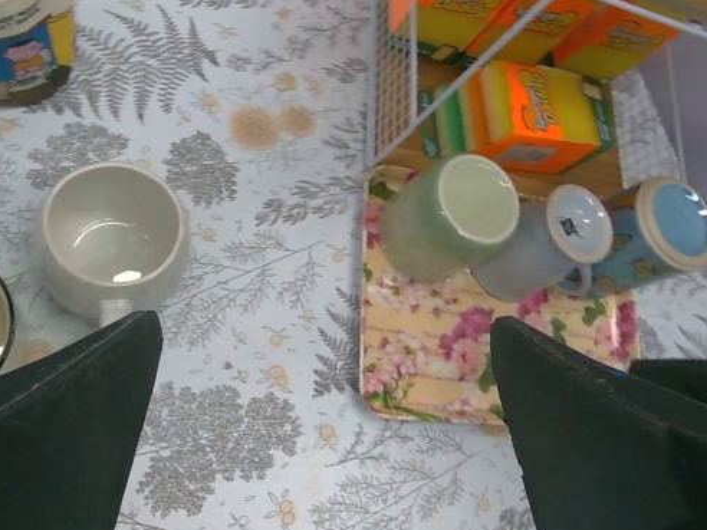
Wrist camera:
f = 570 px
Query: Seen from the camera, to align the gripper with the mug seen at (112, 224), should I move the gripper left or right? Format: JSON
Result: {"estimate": "left"}
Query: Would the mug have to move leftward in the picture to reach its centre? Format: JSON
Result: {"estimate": "no"}
